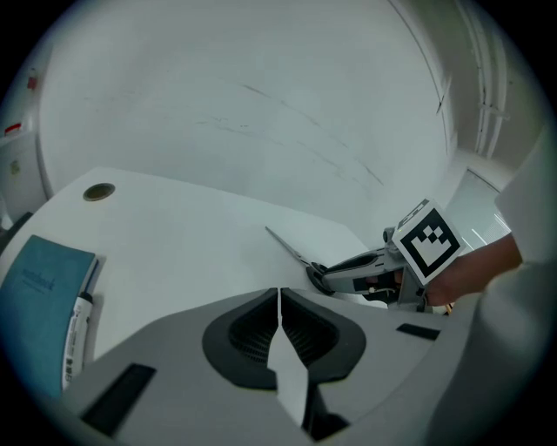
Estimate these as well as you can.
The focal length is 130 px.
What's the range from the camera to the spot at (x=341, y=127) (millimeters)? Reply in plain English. In this image, the depth of the spot at (x=341, y=127) is roughly 483 mm.
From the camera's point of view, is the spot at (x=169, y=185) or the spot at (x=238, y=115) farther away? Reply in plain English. Between the spot at (x=238, y=115) and the spot at (x=169, y=185), the object deeper in the scene is the spot at (x=238, y=115).
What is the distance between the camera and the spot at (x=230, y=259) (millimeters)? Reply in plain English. The distance from the camera to the spot at (x=230, y=259) is 178 mm.
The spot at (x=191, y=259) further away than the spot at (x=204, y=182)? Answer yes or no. No.
